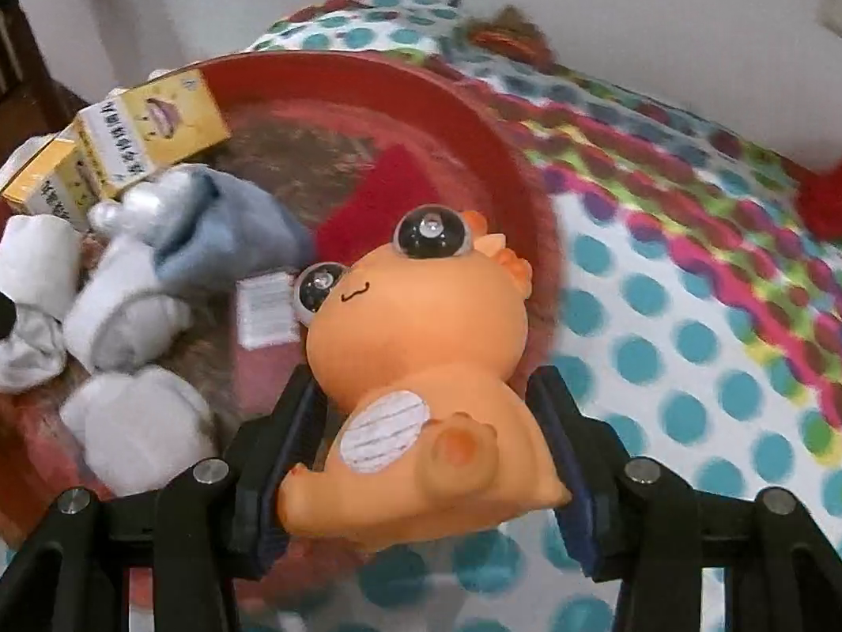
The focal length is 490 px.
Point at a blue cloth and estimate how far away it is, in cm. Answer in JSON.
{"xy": [231, 232], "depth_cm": 17.8}
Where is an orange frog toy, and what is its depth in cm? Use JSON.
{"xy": [420, 332], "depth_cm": 9.0}
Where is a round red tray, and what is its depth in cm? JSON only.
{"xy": [380, 100], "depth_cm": 30.4}
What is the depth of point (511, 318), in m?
0.096
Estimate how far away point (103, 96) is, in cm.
116.6
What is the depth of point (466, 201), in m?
0.260
